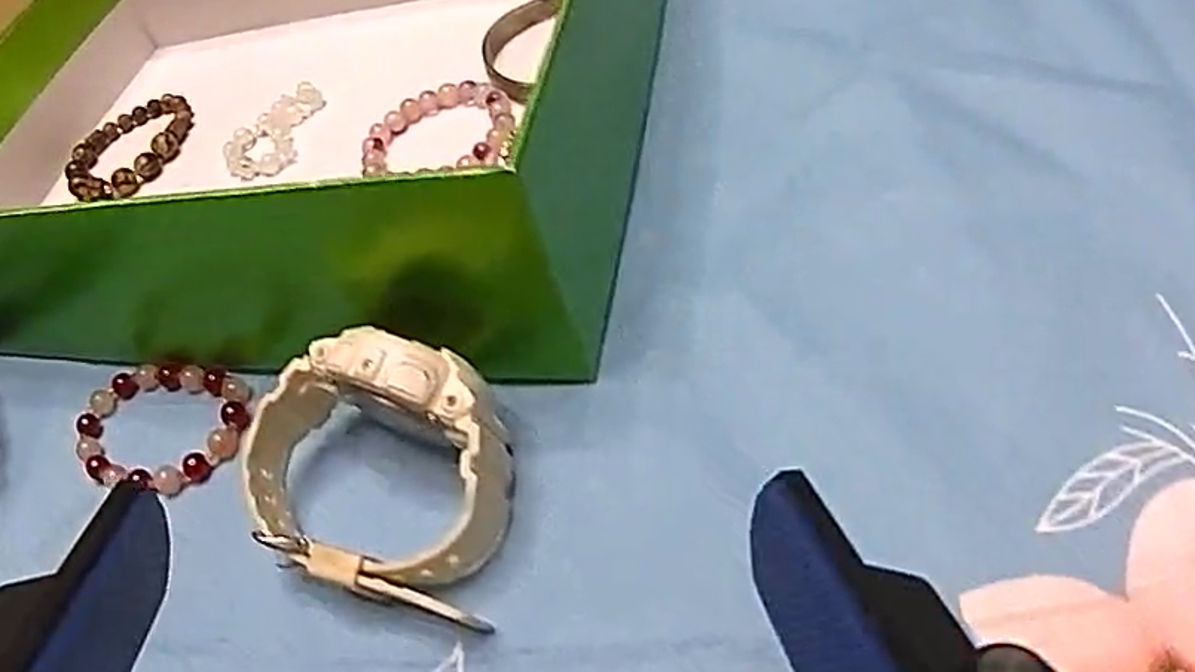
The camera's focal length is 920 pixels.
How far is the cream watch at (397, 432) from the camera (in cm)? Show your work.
True size ~ 5.8 cm
Endpoints: (351, 591), (423, 344)
Apparent size = sqrt((423 - 351)**2 + (591 - 344)**2) = 257 px
Depth = focal length * true size / apparent size = 920 * 5.8 / 257 = 20.8 cm
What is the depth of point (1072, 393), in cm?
18.1
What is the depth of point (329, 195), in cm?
20.2
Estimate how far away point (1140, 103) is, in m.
0.229
